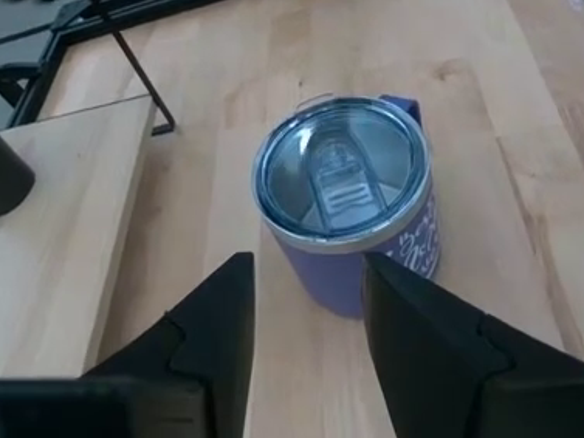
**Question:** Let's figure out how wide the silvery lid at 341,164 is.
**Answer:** 97 millimetres

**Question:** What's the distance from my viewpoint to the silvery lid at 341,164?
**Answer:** 280 millimetres

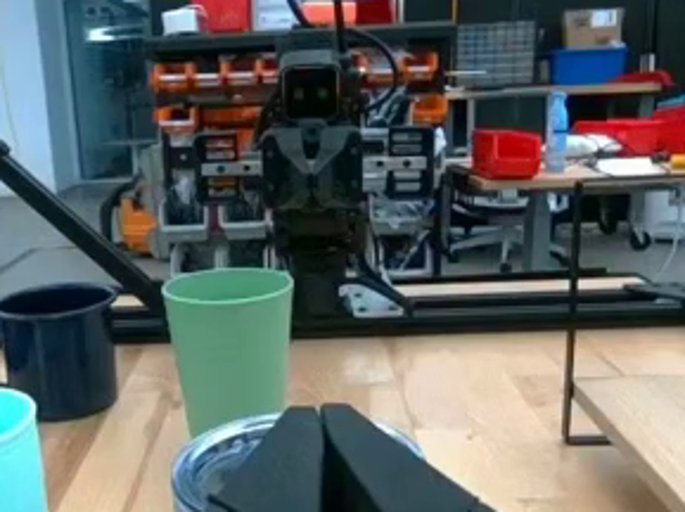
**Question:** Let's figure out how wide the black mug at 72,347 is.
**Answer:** 84 millimetres

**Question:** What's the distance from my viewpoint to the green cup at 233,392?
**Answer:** 485 millimetres

